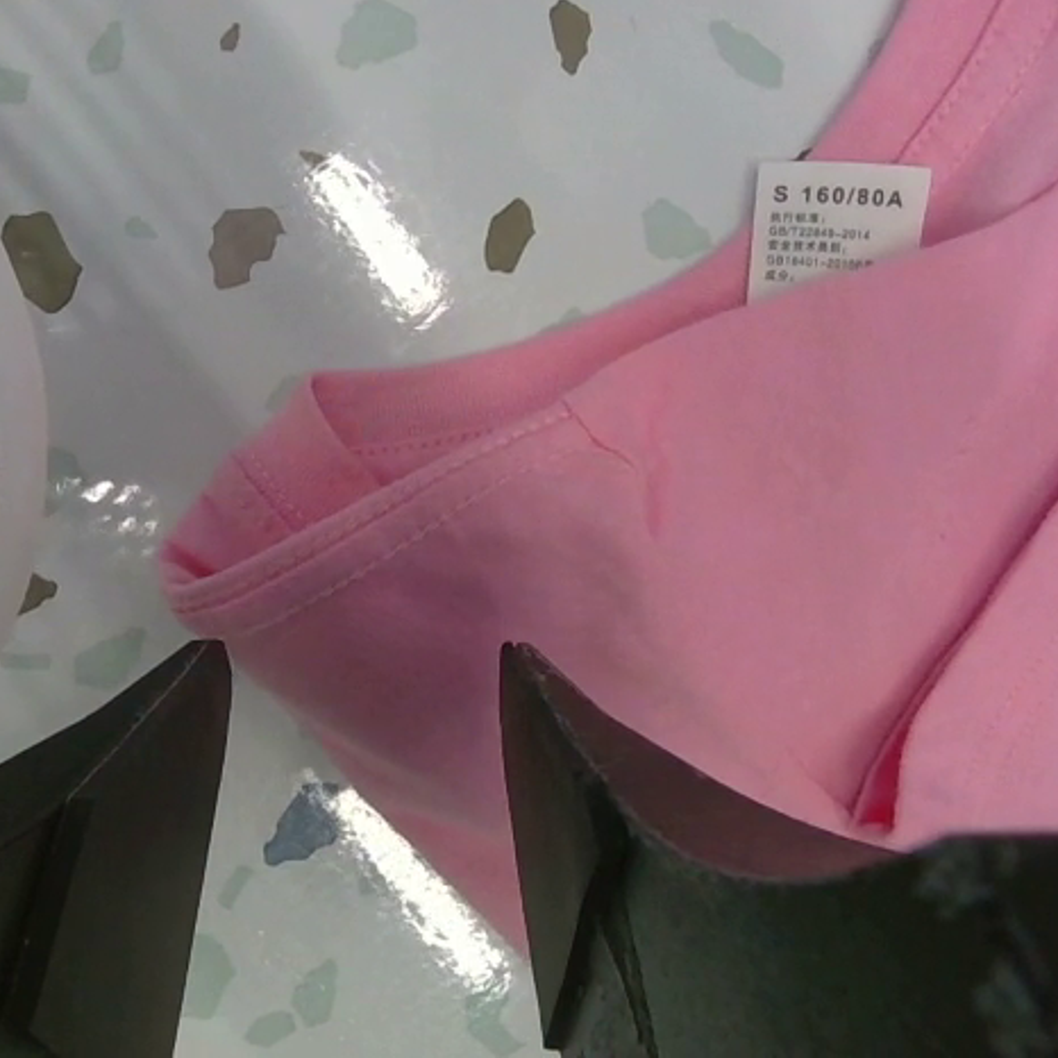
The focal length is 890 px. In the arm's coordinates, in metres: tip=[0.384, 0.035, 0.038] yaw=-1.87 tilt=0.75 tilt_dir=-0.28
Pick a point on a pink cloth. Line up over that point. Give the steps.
Pink cloth: at (807, 525)
Spot straight below the gripper: (365, 648)
Error right in the picture ≈ 0.082 m
Error up in the picture ≈ 0.021 m
Picture right, in the arm's axes = (cos(yaw), sin(yaw)) = (cos(-1.87), sin(-1.87)) = (-0.295, -0.956)
Picture up, in the arm's axes = (-sin(yaw), cos(yaw)) = (0.956, -0.295)
Move = error right × picture right + error up × picture up = 0.082 × (-0.295, -0.956) + 0.021 × (0.956, -0.295) = (-0.004, -0.085) m
Target = tip + move = (0.384, 0.035) + (-0.004, -0.085) = (0.380, -0.050) m
Length of the move = √((-0.004)² + (-0.085)²) = 0.085 m
Lined up before moving (within 0.02 m)? 0.085 ≥ 0.02, so no
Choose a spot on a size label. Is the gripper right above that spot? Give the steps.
Size label: at (827, 216)
Spot straight below the gripper: (365, 648)
Error right in the picture ≈ 0.086 m
Error up in the picture ≈ 0.080 m
Picture right, in the arm's axes = (cos(yaw), sin(yaw)) = (cos(-1.87), sin(-1.87)) = (-0.295, -0.956)
Picture up, in the arm's axes = (-sin(yaw), cos(yaw)) = (0.956, -0.295)
Move = error right × picture right + error up × picture up = 0.086 × (-0.295, -0.956) + 0.080 × (0.956, -0.295) = (0.051, -0.106) m
Target = tip + move = (0.384, 0.035) + (0.051, -0.106) = (0.435, -0.071) m
Length of the move = √(0.051² + (-0.106)²) = 0.118 m
Lined up (within 0.02 m)? 0.118 ≥ 0.02, so no
